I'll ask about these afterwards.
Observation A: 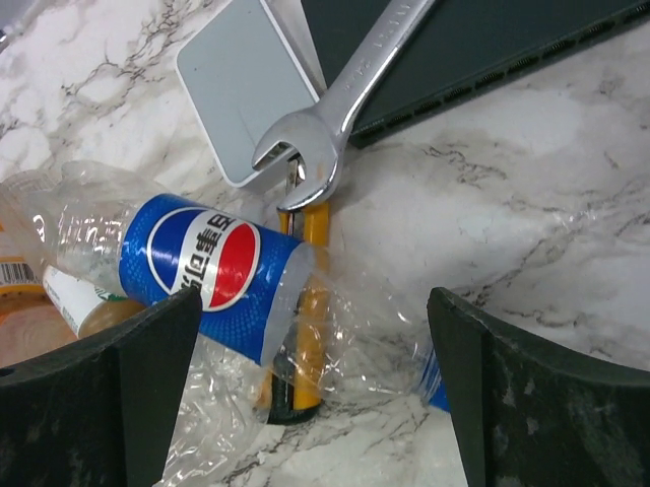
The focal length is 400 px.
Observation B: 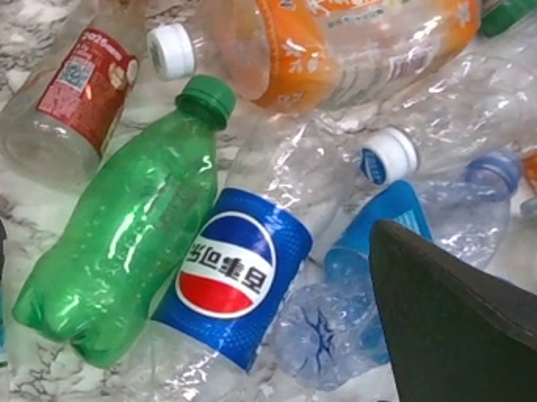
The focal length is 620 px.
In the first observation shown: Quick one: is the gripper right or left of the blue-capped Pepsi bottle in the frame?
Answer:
right
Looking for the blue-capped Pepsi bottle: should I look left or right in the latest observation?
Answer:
left
